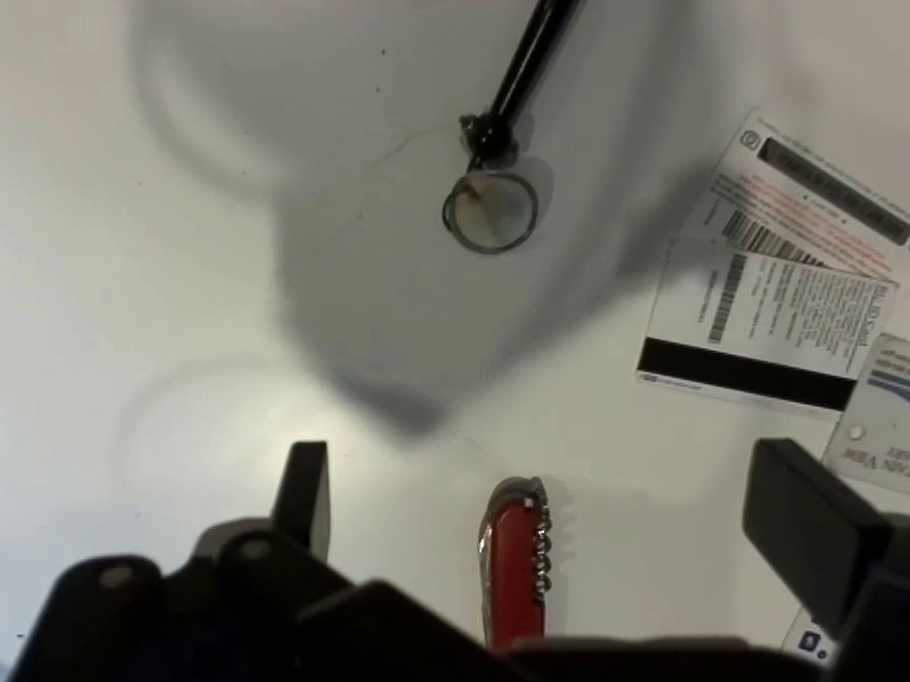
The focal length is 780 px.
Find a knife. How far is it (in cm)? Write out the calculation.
Position in the image: (514, 567)
Opposite edges: (479, 563), (549, 563)
Apparent span = 549 − 479 = 70 px
True span ≈ 2.6 cm
Distance from the camera = focal length × true span ÷ apparent span = 780 × 2.6 ÷ 70 = 29.0 cm
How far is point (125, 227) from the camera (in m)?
0.27
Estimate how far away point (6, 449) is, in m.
0.28
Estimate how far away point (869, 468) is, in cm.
29.2
